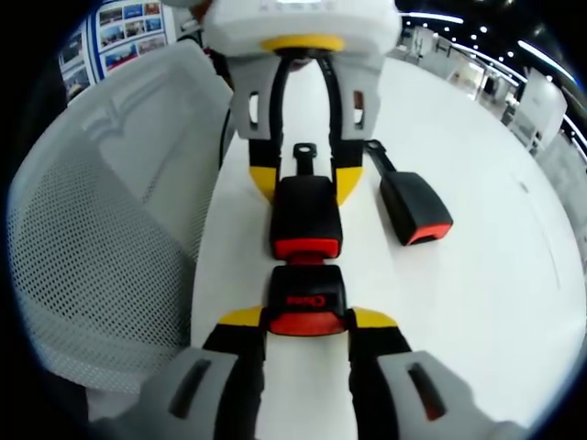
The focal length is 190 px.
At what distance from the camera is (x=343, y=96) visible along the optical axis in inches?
3.92

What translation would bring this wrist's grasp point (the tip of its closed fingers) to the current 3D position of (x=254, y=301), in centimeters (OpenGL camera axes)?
(-3.8, 0.5, -0.9)

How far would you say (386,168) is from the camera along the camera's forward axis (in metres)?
0.196

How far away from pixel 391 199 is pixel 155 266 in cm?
22.1

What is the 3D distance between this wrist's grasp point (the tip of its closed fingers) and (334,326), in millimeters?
27

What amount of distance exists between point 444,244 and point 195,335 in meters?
0.236

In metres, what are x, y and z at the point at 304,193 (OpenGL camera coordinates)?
(0.004, 0.024, -0.153)

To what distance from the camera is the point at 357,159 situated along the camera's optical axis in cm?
13.2

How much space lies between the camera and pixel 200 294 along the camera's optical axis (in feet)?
0.448

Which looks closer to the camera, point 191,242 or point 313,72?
point 191,242

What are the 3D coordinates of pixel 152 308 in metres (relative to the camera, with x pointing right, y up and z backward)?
(-0.122, -0.070, -0.115)

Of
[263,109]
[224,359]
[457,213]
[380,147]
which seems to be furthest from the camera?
[380,147]

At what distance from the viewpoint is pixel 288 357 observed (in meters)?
0.111

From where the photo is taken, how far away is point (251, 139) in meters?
0.123

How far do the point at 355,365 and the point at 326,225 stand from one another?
9.0cm

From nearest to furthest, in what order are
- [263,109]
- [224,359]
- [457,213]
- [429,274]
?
[224,359], [263,109], [429,274], [457,213]

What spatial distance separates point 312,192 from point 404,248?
9.5 centimetres

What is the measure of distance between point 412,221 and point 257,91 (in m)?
0.143

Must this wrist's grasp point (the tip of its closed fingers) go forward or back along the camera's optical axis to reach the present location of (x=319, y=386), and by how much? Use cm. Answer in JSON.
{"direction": "back", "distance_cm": 2.7}

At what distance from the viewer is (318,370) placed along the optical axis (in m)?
0.105

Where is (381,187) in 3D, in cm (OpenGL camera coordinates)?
(8.1, 3.7, -18.1)

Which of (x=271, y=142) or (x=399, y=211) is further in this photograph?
(x=399, y=211)

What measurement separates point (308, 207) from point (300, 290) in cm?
6.0

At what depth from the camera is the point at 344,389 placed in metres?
0.096

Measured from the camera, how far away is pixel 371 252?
15.3 centimetres

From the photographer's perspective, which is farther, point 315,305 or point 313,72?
point 313,72

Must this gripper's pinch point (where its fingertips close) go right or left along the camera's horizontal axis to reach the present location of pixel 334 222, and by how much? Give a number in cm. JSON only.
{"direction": "right", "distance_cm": 2.0}
